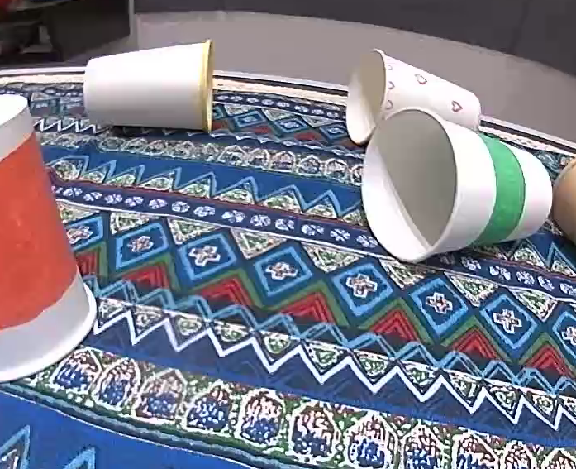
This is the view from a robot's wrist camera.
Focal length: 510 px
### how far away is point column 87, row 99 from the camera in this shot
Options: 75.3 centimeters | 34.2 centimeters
34.2 centimeters

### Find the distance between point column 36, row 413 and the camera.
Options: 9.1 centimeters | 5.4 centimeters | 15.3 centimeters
15.3 centimeters

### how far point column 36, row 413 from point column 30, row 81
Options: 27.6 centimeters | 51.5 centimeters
51.5 centimeters

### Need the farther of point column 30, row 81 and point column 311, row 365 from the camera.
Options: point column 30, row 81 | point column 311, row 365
point column 30, row 81

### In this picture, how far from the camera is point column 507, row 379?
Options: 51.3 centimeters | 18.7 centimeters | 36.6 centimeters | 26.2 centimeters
18.7 centimeters

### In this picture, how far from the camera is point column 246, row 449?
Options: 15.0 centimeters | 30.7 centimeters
15.0 centimeters

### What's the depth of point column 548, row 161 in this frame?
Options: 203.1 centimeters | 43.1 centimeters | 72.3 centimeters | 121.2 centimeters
43.1 centimeters

